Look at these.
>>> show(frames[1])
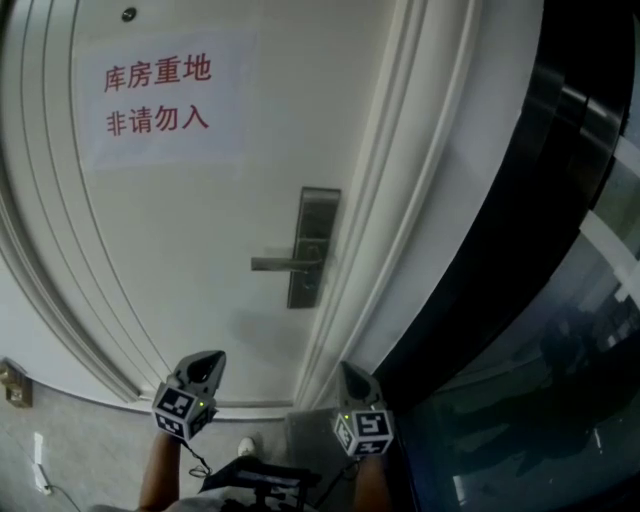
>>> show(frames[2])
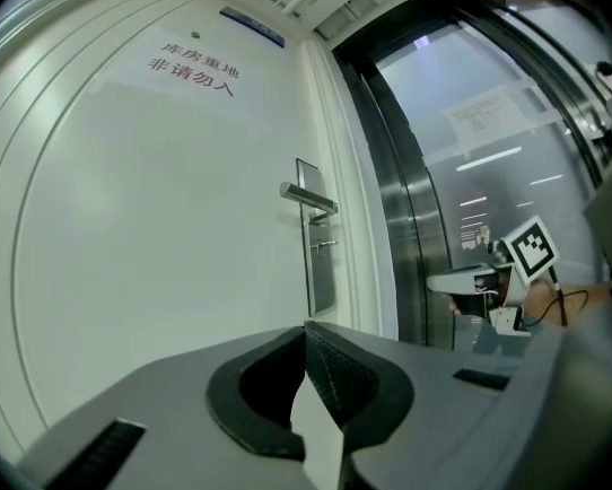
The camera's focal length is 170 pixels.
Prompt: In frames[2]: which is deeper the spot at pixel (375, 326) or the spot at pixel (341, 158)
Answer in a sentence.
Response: The spot at pixel (341, 158) is the more distant one.

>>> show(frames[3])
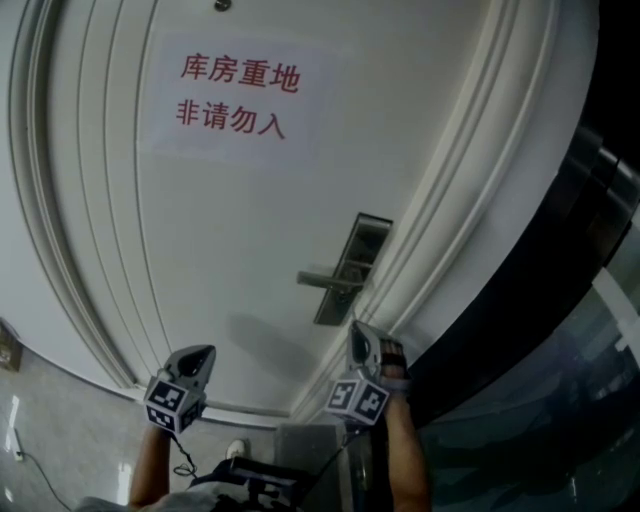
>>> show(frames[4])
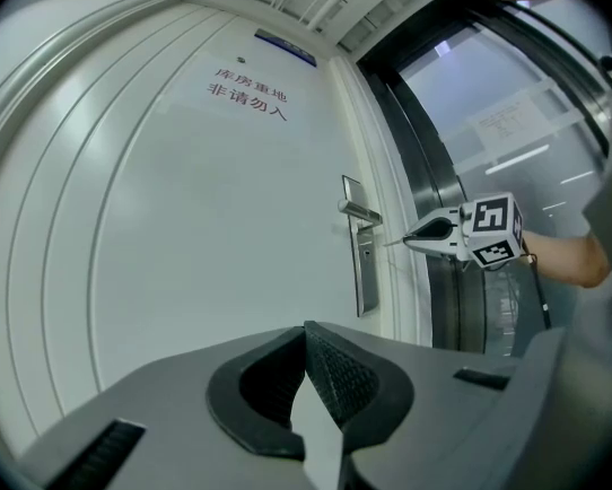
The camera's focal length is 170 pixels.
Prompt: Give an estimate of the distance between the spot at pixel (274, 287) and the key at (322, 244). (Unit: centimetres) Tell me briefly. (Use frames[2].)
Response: Close to 13.7 cm.

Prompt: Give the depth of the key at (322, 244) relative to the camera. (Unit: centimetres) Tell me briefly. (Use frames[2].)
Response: Depth: 34.8 cm.

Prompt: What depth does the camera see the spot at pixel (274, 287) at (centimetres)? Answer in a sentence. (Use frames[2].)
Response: It's 26.4 cm away.

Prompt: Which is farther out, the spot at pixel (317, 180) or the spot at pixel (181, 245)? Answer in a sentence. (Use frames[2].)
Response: That's the spot at pixel (317, 180).

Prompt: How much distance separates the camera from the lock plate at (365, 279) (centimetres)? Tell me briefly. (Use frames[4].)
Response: About 36.1 cm.

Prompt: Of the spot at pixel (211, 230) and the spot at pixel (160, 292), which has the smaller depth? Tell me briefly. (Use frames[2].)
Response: The spot at pixel (160, 292), it seems.

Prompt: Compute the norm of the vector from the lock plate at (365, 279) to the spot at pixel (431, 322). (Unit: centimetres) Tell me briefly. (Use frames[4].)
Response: Roughly 40.8 cm.

